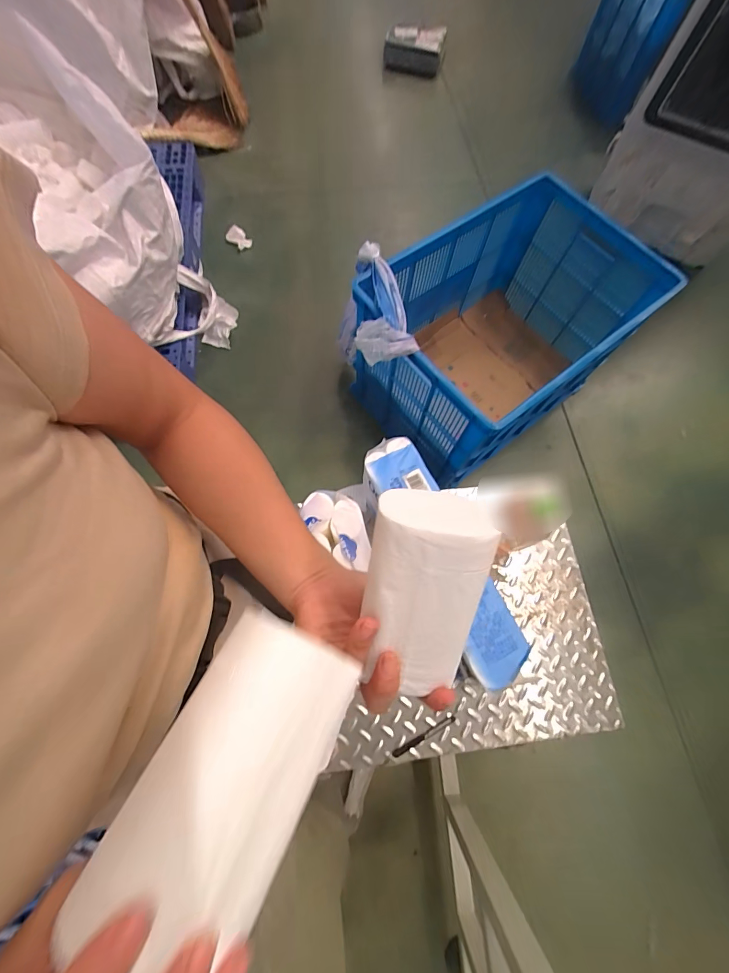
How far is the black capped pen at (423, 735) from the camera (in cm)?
69.1
